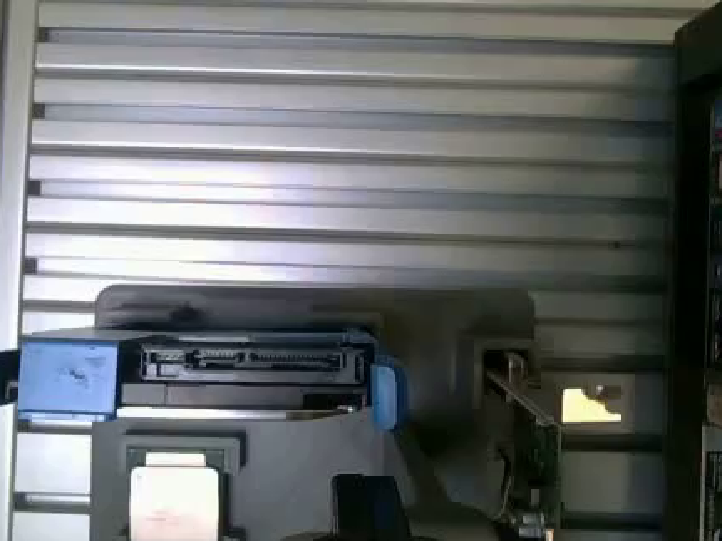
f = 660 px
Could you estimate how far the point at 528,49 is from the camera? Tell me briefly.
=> The point at 528,49 sits about 343 millimetres away.
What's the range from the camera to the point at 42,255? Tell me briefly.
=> About 329 millimetres from the camera.
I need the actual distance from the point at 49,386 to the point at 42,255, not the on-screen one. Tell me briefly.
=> My estimate is 184 millimetres.
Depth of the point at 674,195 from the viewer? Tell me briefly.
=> Looks like 330 millimetres.
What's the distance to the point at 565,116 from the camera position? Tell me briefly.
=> Looks like 344 millimetres.
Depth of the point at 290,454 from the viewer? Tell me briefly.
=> That's 328 millimetres.
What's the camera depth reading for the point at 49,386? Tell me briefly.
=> Looks like 169 millimetres.
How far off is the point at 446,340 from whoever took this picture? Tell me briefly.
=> Roughly 335 millimetres.
